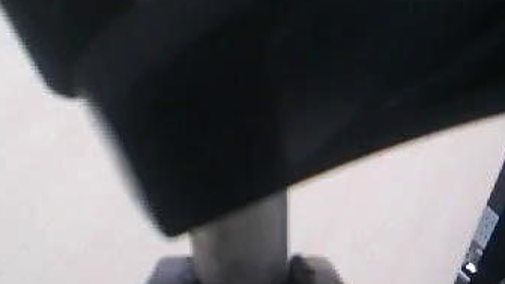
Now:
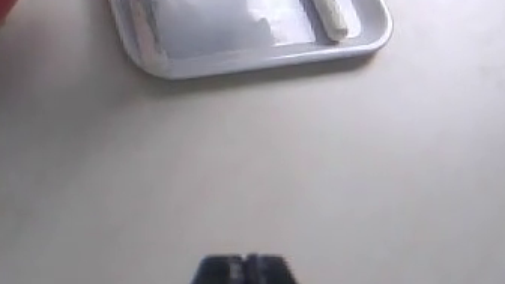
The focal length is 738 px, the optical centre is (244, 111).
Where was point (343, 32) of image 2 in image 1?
out of view
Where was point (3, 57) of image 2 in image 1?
out of view
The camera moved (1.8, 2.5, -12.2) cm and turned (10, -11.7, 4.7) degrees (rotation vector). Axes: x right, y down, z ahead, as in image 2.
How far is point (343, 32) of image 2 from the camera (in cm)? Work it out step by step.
Match in image 1: out of view, so can't triangulate
Depth ~ 50.3 cm
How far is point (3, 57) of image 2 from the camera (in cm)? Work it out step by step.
Match in image 1: out of view, so can't triangulate
Depth ~ 43.4 cm
